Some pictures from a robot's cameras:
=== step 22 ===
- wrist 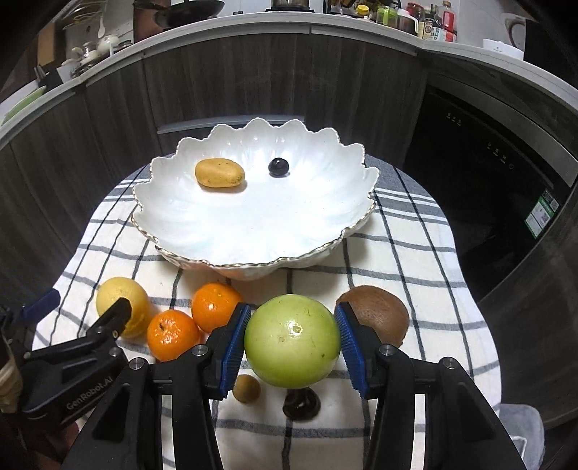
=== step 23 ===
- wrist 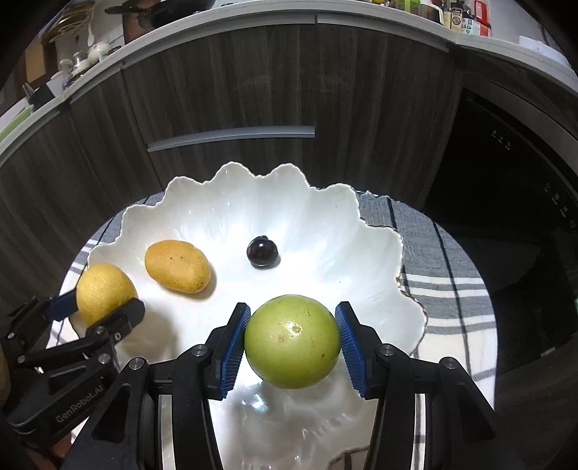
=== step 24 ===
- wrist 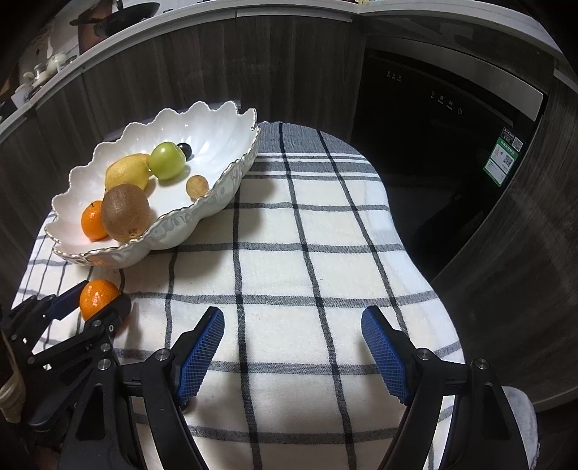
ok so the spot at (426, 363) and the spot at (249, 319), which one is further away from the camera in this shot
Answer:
The spot at (249, 319)
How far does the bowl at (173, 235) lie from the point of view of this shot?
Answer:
Approx. 146 mm
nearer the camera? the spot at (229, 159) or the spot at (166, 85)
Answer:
The spot at (229, 159)
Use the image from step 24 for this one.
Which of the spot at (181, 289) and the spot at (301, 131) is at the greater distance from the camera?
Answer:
The spot at (301, 131)
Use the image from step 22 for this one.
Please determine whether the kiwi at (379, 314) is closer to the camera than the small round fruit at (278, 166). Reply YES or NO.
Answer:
YES
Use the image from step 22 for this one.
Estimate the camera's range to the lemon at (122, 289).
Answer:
Approx. 146 mm
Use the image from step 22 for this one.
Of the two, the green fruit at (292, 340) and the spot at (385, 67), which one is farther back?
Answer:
The spot at (385, 67)
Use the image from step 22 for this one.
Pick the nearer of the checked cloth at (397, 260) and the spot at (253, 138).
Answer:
The checked cloth at (397, 260)
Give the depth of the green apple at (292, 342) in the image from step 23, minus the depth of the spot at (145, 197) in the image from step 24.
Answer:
-96 mm
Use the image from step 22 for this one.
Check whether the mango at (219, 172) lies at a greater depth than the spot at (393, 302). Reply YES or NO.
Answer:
YES
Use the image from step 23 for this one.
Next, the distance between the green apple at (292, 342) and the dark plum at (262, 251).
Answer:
Approx. 123 mm
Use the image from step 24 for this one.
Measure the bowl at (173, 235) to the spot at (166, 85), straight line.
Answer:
Approx. 718 mm
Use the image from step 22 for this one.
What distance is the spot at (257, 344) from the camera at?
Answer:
Approx. 86 mm
